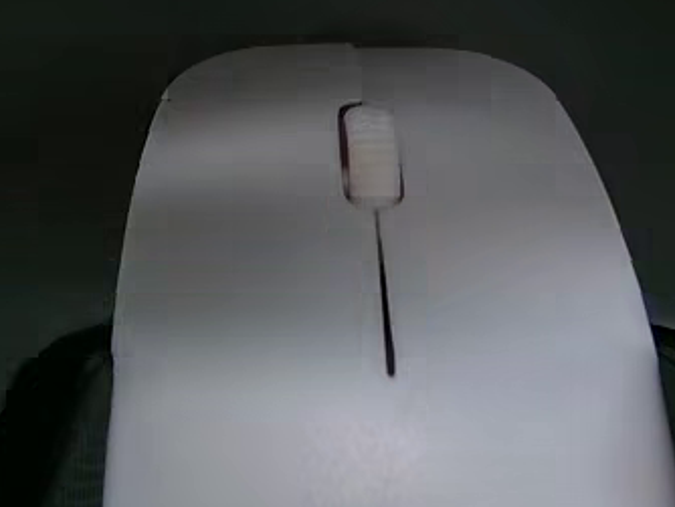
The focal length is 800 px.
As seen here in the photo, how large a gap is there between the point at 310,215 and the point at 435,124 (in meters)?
0.022

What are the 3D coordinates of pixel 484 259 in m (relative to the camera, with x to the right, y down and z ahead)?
(0.016, 0.001, 0.089)

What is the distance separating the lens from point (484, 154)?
0.099m

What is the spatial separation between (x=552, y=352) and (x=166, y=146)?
0.053 metres

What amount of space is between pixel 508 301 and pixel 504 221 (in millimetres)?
11

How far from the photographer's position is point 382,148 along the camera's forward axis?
9.7 centimetres

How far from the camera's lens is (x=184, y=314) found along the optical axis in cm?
8.4

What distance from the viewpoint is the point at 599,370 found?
83 mm

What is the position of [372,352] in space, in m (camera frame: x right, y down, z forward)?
(0.004, 0.010, 0.082)

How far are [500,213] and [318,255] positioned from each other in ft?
0.072

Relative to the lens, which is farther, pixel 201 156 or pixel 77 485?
pixel 201 156

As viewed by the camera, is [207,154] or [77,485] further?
[207,154]

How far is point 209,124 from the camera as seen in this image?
104mm

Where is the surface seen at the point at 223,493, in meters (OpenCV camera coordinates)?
(-0.011, 0.023, 0.075)

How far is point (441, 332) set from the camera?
8.4 centimetres

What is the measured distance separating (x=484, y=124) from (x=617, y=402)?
0.129 feet

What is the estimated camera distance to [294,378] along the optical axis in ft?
0.264

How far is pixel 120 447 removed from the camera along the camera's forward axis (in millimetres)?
77

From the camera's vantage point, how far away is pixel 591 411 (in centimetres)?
8.1
